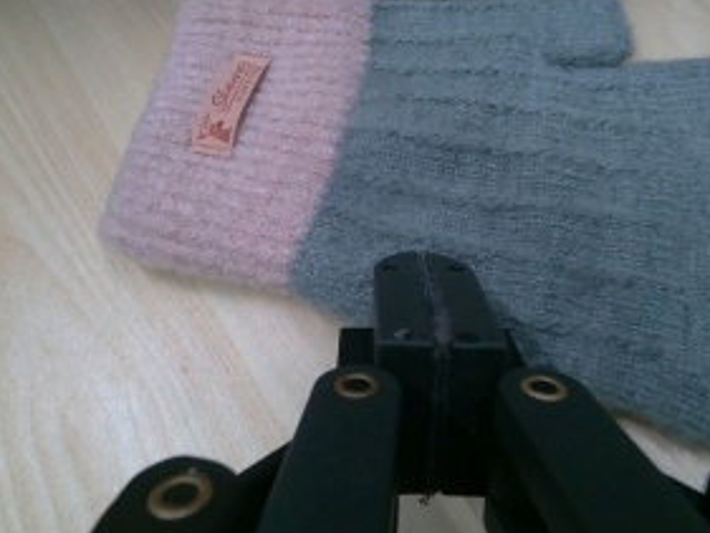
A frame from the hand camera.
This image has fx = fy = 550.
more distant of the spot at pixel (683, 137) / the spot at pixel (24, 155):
The spot at pixel (24, 155)
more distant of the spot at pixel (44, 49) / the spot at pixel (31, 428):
The spot at pixel (44, 49)
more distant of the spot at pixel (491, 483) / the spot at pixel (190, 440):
The spot at pixel (190, 440)
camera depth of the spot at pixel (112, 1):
17.7cm
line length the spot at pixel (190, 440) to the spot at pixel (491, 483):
6.4cm
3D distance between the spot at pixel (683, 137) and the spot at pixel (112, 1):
17.1cm
